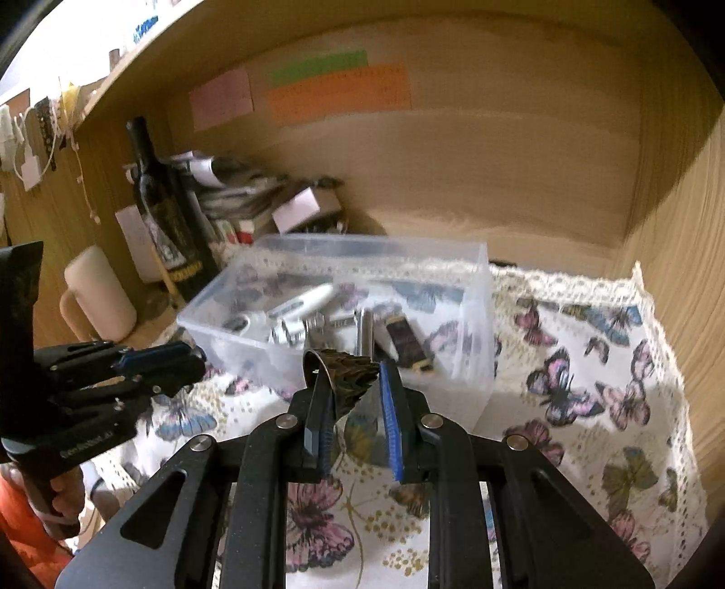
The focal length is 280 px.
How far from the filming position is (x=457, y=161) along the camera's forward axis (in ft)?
1.018

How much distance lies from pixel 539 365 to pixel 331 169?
1.200 ft

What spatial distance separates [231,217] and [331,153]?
6.56 inches

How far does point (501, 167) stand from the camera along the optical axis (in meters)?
0.290

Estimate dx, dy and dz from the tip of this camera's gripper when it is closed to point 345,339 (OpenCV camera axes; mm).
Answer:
(-11, 2, 150)

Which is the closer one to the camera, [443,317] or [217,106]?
[443,317]

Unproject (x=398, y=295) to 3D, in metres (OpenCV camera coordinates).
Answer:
(0.050, -0.006, 0.322)

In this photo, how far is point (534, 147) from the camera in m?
0.254

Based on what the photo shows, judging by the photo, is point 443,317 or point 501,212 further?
point 501,212

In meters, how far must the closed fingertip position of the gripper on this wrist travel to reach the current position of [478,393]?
0.069

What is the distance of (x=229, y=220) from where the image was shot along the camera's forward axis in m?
0.352

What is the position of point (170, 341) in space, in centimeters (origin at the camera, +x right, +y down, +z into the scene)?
(-24.7, 5.4, 31.2)

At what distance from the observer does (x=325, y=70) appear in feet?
0.914

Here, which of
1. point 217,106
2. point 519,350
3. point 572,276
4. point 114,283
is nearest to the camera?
point 519,350

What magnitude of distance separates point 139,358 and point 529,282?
0.384m

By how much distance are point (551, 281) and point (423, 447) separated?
308 mm

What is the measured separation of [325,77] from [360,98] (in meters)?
0.060

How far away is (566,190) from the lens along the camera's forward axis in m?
0.267

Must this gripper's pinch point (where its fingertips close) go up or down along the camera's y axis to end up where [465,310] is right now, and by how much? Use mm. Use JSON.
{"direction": "up", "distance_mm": 26}

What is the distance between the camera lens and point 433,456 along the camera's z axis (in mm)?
66

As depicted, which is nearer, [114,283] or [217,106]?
[114,283]

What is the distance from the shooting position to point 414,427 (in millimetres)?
76

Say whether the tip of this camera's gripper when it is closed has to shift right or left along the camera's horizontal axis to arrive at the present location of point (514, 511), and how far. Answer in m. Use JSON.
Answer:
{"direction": "right", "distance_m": 0.036}

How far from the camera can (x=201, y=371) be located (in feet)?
0.518

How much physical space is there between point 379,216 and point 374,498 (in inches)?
14.08

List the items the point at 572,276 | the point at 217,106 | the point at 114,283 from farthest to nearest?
1. the point at 217,106
2. the point at 114,283
3. the point at 572,276

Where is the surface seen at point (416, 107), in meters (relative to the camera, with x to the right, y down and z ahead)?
(0.076, -0.240, 0.281)
